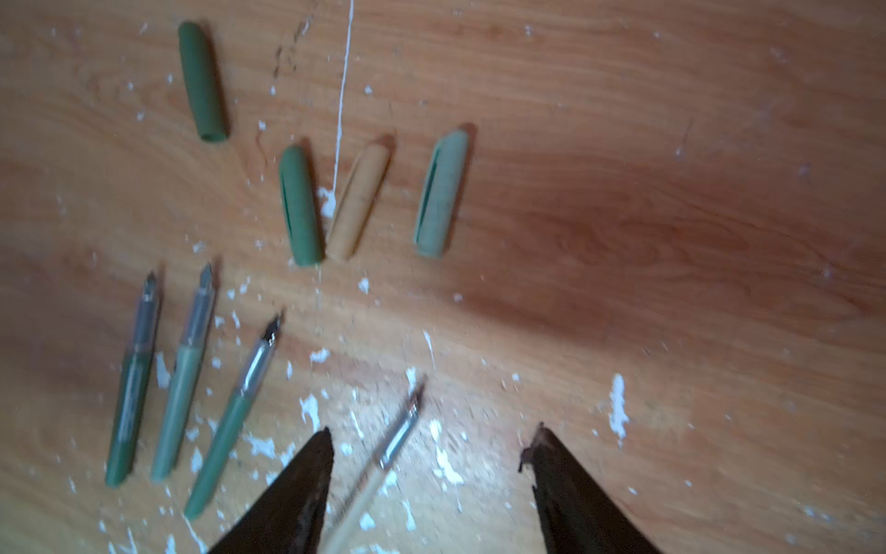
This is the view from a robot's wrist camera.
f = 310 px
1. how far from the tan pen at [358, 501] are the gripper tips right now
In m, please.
approx. 0.111m
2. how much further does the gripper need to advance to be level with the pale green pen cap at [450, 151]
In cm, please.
approx. 9.7cm
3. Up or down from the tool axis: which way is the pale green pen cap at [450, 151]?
up
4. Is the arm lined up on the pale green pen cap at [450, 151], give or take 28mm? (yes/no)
no
